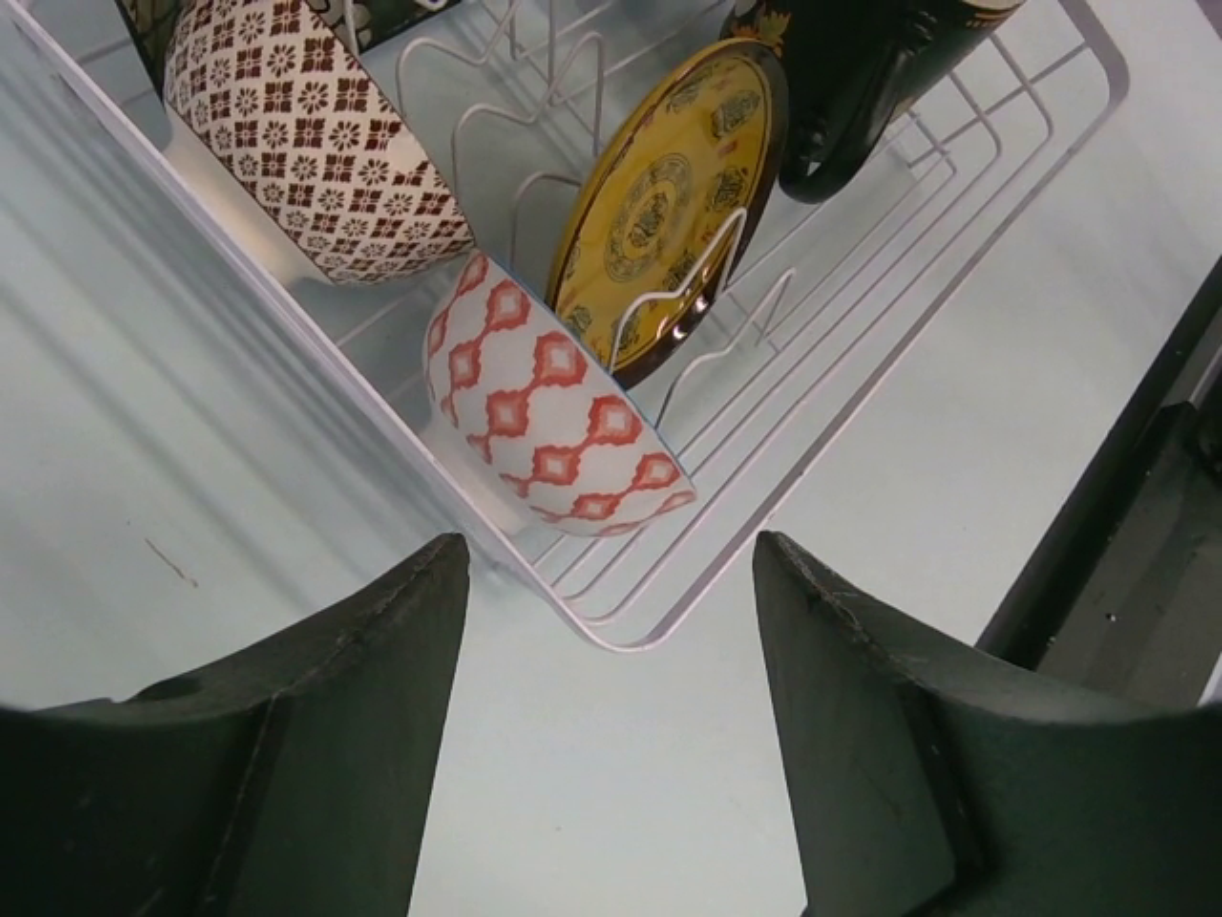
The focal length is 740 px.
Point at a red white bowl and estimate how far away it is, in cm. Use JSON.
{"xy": [556, 409], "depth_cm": 21.6}
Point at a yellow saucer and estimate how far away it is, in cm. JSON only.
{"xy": [669, 191], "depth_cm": 29.8}
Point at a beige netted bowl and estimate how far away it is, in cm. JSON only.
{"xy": [308, 134], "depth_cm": 21.0}
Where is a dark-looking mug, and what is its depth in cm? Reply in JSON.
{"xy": [860, 98], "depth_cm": 32.9}
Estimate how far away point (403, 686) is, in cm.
10.6
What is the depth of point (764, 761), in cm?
35.4
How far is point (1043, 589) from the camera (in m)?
0.452
